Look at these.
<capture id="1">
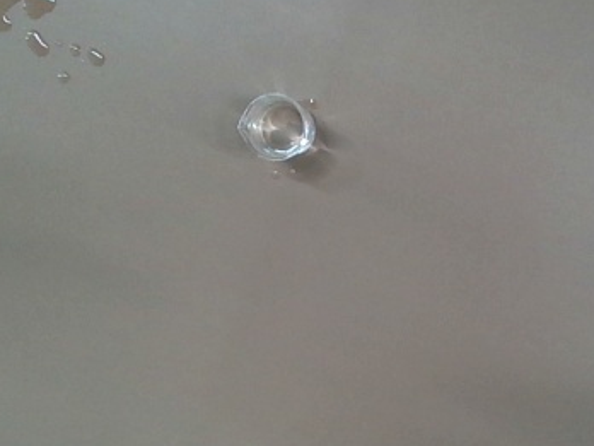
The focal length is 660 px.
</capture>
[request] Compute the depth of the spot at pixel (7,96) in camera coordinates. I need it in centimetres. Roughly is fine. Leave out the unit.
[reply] 59
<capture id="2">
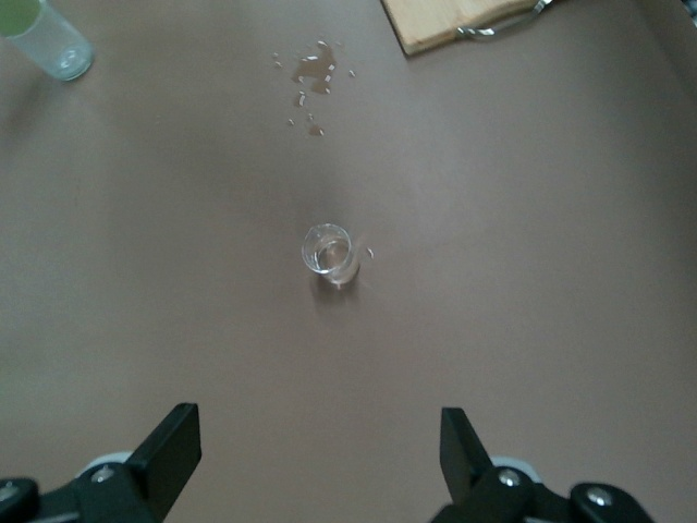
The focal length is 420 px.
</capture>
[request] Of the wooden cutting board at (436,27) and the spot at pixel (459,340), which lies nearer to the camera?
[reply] spot at pixel (459,340)
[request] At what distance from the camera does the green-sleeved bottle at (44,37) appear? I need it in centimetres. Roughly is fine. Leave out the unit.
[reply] 54
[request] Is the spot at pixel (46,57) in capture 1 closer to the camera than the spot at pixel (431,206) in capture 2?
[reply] No
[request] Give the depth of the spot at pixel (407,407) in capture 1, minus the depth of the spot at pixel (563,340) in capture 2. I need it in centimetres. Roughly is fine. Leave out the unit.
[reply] 16
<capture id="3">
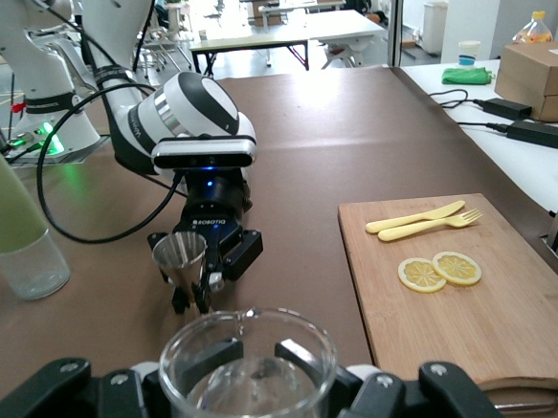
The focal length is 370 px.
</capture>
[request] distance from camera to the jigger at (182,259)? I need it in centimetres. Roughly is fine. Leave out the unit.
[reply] 32
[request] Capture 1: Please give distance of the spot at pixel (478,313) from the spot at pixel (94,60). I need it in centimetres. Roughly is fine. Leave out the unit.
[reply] 38
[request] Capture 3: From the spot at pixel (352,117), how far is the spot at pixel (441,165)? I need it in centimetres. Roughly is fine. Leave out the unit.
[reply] 35
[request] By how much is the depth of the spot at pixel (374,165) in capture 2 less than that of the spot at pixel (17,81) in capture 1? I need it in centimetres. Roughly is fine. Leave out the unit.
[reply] 10
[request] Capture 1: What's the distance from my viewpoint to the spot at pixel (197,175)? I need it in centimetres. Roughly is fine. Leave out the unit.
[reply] 57
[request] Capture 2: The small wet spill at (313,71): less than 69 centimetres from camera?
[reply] Yes
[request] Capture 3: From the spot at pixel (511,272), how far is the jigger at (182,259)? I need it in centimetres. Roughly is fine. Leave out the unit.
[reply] 39
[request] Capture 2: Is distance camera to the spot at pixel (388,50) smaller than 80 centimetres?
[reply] Yes
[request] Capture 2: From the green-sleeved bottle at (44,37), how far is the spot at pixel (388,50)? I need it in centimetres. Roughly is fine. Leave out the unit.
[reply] 45
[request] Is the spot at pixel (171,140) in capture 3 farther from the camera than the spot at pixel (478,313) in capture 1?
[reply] No
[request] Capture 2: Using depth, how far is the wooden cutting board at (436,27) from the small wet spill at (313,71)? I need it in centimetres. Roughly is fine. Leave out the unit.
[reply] 16
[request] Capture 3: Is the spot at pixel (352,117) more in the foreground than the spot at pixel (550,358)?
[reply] No
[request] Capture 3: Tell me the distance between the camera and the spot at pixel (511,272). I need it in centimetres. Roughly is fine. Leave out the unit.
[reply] 44
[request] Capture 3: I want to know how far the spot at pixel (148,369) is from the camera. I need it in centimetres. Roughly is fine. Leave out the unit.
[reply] 12
